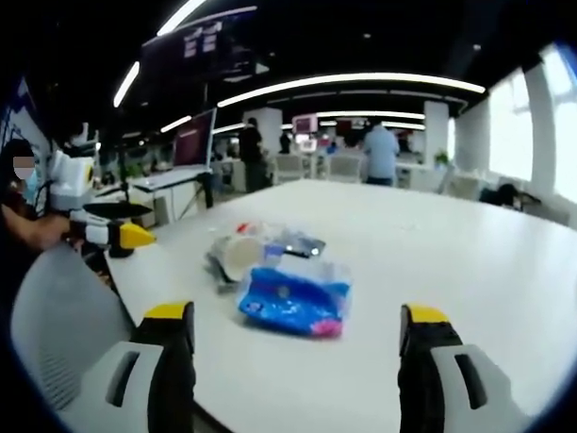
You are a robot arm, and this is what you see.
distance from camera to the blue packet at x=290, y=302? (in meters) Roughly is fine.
0.24 m
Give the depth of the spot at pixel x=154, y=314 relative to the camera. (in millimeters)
76 mm
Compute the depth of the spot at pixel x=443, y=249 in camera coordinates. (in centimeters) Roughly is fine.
36 cm
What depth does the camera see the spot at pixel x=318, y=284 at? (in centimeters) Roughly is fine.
25 cm
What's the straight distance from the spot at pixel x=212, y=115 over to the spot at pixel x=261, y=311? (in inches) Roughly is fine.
28 in
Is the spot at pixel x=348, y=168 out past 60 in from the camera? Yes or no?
yes
